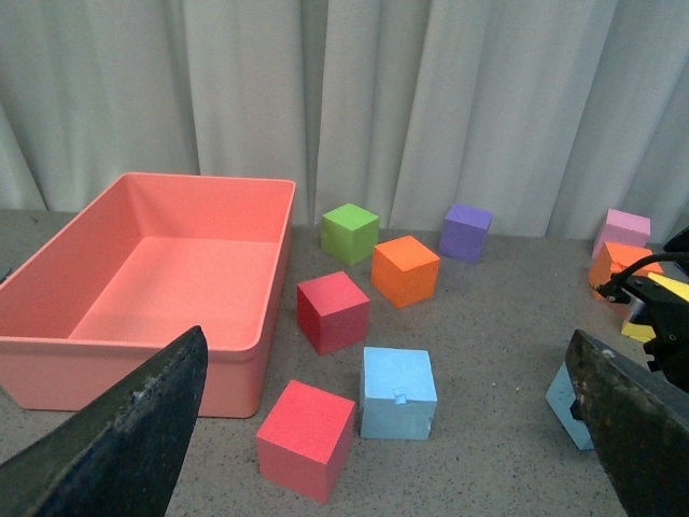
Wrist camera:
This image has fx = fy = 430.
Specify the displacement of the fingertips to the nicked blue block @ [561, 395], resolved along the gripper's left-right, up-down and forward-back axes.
Right: 0.200 metres; down: 0.248 metres; forward: 0.213 metres.
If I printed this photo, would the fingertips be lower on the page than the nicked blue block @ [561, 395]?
No.
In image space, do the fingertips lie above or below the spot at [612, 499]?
Above.
